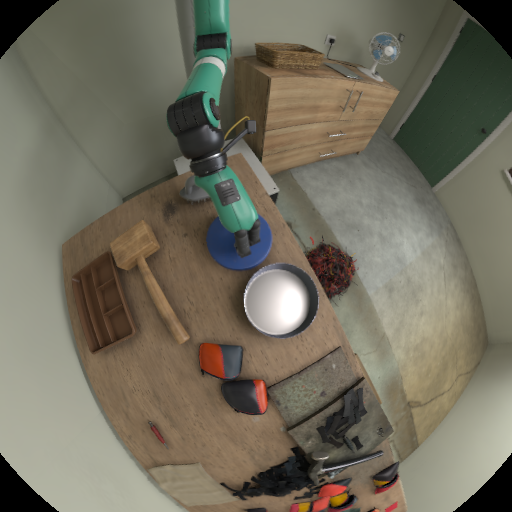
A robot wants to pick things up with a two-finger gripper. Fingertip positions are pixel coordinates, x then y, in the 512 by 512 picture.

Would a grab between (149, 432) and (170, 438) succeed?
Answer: Yes

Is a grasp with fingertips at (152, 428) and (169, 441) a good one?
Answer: No

